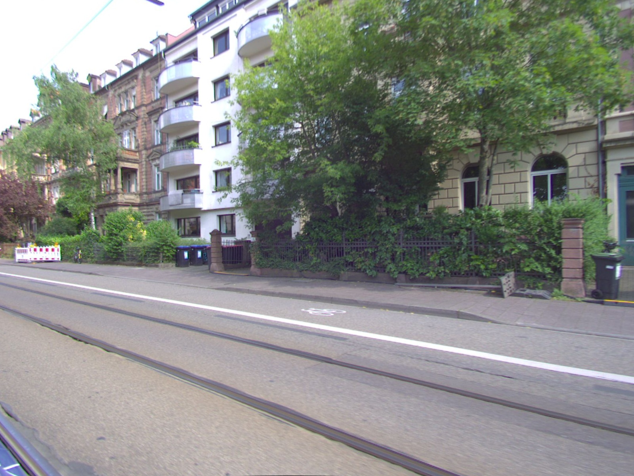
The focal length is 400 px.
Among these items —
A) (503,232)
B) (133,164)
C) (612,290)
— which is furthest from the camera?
(133,164)

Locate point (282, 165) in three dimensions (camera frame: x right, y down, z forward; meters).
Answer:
(-1.24, -2.52, 14.07)

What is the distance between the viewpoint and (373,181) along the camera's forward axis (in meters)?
11.5

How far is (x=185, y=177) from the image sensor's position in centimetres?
2788

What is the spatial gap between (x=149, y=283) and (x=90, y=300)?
4542 millimetres

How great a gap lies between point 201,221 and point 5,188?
71.3ft

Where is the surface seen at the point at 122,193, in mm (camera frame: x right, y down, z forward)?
(-15548, -3445, 30683)

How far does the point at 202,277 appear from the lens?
15.3 metres

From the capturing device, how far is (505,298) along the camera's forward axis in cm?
912

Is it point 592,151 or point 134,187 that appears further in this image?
point 134,187

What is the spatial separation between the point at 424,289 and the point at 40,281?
14.4 metres

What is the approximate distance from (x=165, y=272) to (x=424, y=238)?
1228 cm

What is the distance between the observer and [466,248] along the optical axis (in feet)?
34.1

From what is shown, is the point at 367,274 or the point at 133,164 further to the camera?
the point at 133,164

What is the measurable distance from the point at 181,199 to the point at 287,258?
1474 centimetres

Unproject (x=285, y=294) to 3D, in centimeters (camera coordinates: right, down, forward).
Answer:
(-85, 145, 1056)

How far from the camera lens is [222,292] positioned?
1161 cm

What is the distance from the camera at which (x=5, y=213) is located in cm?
3608

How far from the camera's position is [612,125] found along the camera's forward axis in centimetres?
1333

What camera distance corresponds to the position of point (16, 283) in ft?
47.2

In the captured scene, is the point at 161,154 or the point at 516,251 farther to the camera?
the point at 161,154

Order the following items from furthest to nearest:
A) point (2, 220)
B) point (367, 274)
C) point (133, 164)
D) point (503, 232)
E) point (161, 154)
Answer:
point (2, 220) → point (133, 164) → point (161, 154) → point (367, 274) → point (503, 232)

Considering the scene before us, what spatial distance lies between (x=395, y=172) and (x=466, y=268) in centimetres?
331
